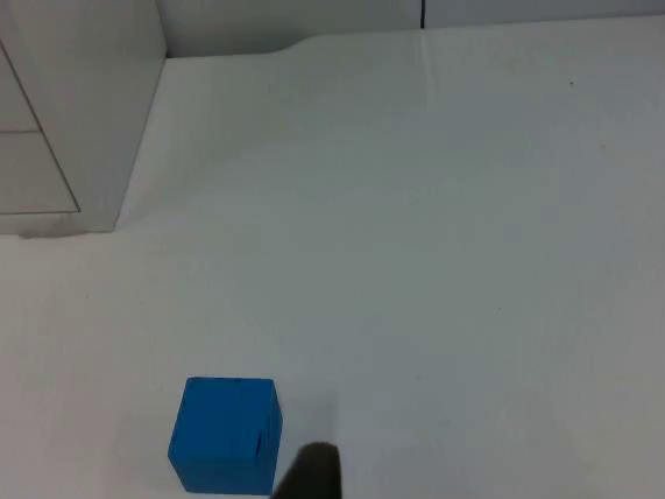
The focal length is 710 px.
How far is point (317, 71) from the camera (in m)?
0.707
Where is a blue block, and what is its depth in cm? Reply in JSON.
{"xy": [224, 448], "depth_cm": 37.7}
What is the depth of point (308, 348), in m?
0.480
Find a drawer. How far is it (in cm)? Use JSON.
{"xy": [32, 183], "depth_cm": 51.8}
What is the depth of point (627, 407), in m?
0.443
